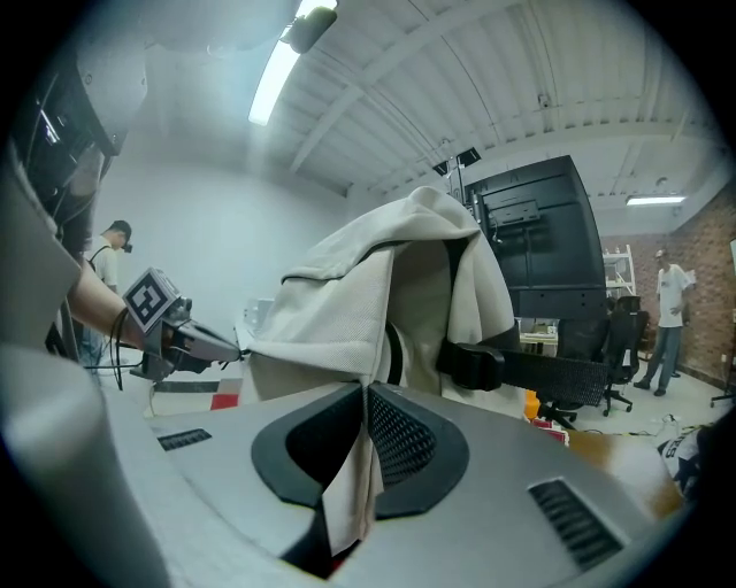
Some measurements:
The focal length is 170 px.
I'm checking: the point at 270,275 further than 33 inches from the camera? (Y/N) Y
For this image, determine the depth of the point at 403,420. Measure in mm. about 71 millimetres
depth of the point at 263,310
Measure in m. about 1.008 metres
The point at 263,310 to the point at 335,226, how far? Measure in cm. about 191.6 centimetres
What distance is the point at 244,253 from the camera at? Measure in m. about 1.813 metres
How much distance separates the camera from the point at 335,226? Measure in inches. about 100.4 inches
